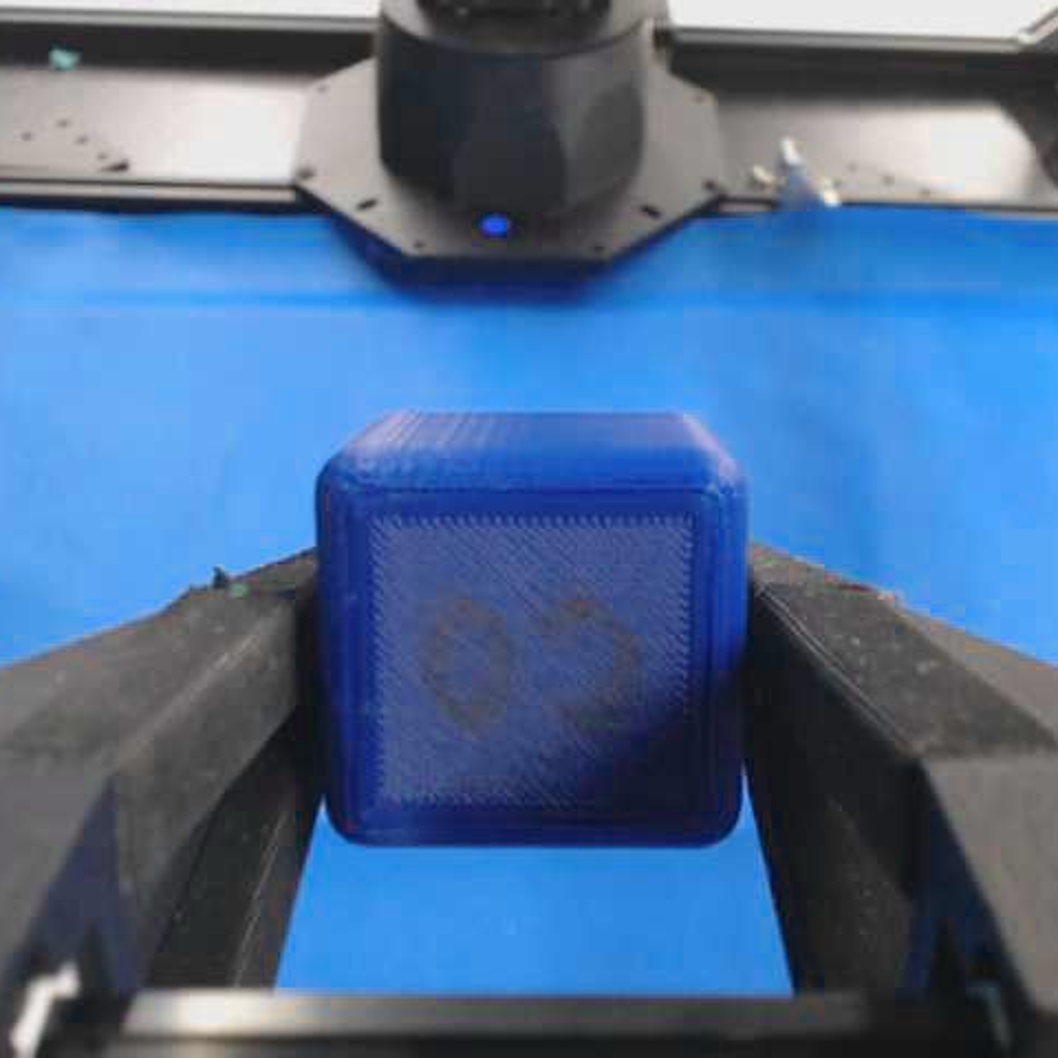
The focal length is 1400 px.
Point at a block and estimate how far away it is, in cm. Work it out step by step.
Pixel: (530, 631)
Endpoints: (318, 629), (746, 629)
Apparent size = 746 - 318 = 428 px
Real size: about 4.2 cm
Depth = focal length * real size / apparent size = 1400 * 4.2 / 428 = 13.7 cm
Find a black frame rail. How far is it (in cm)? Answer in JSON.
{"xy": [942, 168], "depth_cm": 66.1}
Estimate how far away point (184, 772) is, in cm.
10.9
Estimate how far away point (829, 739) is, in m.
0.118
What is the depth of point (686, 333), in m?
0.568
